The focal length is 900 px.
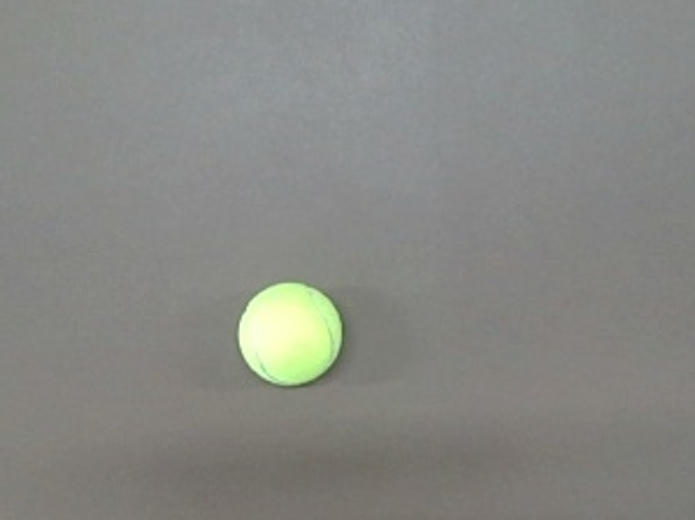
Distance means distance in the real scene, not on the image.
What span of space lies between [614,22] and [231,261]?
29.0cm

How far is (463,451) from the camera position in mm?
612

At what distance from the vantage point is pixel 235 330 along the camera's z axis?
613mm

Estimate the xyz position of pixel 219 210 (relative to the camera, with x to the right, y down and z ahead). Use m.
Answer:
(-0.086, -0.032, 0.609)

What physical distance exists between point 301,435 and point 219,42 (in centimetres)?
26.7

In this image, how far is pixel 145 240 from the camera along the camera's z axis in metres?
0.611

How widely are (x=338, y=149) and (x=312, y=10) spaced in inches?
3.52

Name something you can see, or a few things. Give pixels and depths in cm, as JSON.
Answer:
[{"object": "ball", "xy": [289, 333], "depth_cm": 56.5}]

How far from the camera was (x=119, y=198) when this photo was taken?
2.001 ft

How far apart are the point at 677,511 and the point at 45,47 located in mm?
529

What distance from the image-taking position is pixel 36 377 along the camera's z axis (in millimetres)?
618

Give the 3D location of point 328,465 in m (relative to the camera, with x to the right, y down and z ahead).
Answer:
(-0.013, 0.143, 0.616)

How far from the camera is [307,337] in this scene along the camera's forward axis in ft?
1.860

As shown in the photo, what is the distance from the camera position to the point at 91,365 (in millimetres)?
617

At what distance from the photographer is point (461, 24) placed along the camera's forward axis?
23.54 inches
